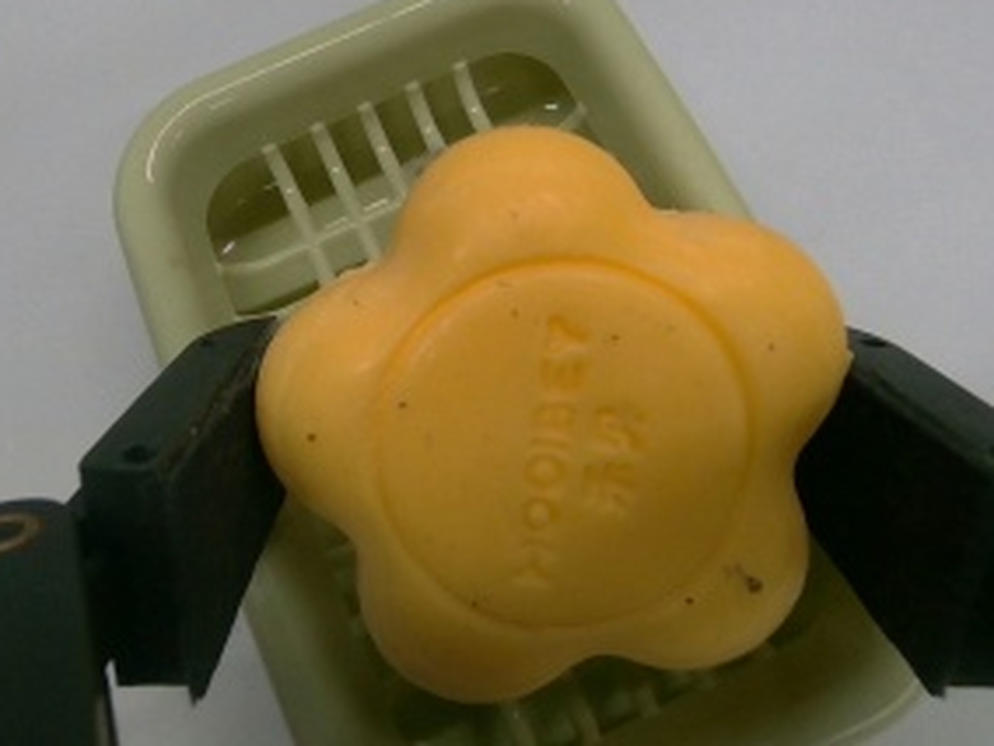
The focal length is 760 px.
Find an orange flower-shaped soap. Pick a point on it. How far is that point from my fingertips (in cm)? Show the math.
Where the fingertips would meet: pixel (516, 376), depth ~ 11.4 cm
Orange flower-shaped soap: pixel (547, 394), depth ~ 6.8 cm
Forward = object depth - fingertip depth = 6.8 - 11.4 = -4.6 cm
Right of the fingertips ~ -0.1 cm
Down from the fingertips ~ -0.1 cm
Distance = sqrt(forward**2 + right**2 + down**2) = sqrt((-4.6)**2 + (-0.1)**2 + (-0.1)**2) = 4.6 cm
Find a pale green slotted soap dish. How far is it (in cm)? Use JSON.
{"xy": [278, 155], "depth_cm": 12.8}
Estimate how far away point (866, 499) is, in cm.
8.0
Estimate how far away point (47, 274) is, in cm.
14.7
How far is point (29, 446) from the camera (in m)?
0.14
